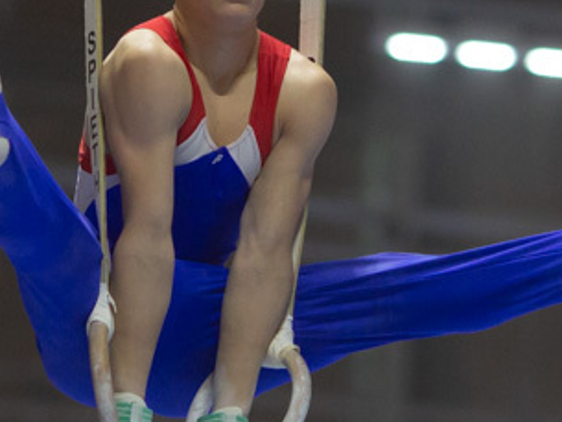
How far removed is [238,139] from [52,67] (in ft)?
30.4

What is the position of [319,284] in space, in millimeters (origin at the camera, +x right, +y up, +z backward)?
(82, -156, -7338)

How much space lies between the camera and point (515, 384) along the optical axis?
1816 centimetres

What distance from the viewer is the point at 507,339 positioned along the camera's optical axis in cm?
1839

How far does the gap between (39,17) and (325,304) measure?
32.2ft

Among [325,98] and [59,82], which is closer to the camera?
[325,98]

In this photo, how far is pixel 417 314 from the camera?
7.31m

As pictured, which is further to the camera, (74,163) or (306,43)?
(74,163)

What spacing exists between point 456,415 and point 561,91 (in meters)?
1.71

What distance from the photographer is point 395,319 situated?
7.32m

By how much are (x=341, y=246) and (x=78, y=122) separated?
59.2 inches

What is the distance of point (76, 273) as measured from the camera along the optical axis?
259 inches

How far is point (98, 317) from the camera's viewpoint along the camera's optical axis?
21.3 ft

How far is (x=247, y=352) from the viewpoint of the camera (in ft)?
22.3

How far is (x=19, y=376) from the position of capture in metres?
16.8

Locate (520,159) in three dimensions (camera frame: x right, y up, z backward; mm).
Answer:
(1188, 256, -17159)

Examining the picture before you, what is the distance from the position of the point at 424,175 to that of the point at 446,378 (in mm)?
1000

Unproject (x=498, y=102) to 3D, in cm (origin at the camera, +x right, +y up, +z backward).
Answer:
(107, 53, -1702)

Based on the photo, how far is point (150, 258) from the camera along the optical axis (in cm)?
666

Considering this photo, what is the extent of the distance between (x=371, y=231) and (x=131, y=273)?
10273 mm

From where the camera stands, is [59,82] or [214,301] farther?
[59,82]
